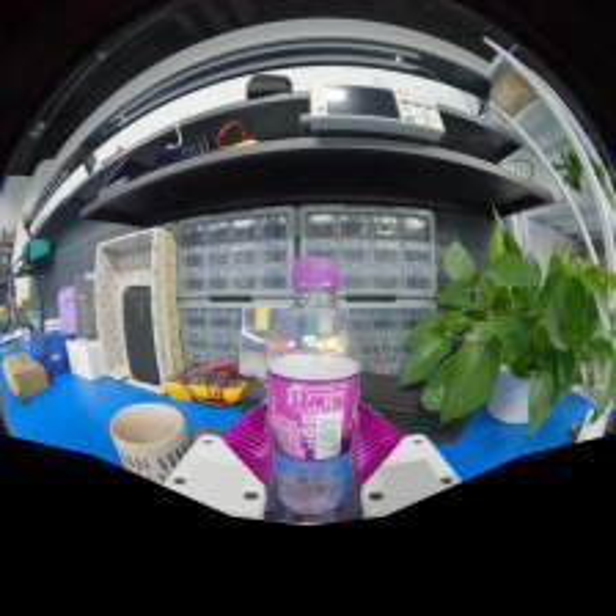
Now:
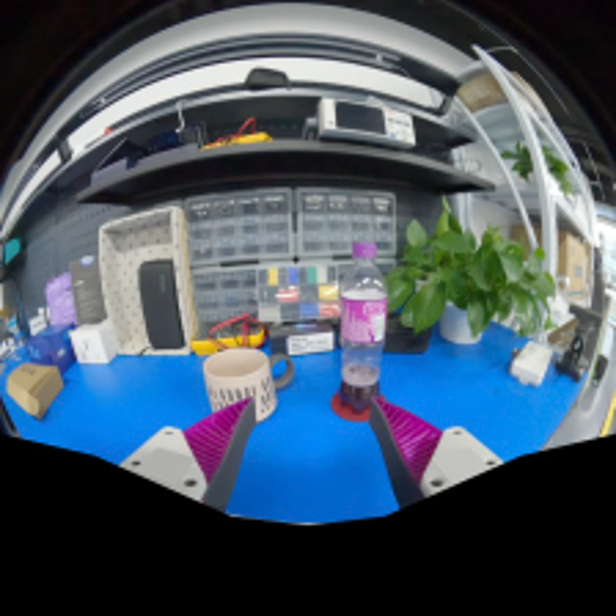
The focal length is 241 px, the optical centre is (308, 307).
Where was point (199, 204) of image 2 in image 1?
[192, 227]
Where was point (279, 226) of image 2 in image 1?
[277, 255]
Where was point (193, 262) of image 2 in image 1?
[183, 293]
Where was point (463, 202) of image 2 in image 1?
[518, 226]
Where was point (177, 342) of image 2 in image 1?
[153, 378]
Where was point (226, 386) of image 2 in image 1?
[120, 449]
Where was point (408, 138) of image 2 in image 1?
[433, 124]
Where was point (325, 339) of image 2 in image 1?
hidden
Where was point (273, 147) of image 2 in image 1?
[254, 150]
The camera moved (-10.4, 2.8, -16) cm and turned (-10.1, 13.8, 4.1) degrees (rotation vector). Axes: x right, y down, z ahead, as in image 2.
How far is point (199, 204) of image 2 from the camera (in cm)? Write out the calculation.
Match in image 1: (192, 227)
Lens distortion: too large to triangulate
Estimated depth ≈ 52.1 cm
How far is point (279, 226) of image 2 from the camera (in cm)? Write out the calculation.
Match in image 1: (277, 255)
Lens distortion: small
Corrected for the turn = (277, 255) rotated by (10.1, -13.8, -4.1) degrees = (205, 208)
Shift in x = 205 - 279 = -74 px
Pixels from centre = 205 - 308 = -103 px
Depth = (focal length × move right - pixels from centre × move ahead) / shift = (241 × (-10.4) - (-103) × (-16)) / (-74) = (-2506.4 - 1648) / (-74) = -4154.4 / (-74) = 56.1 cm
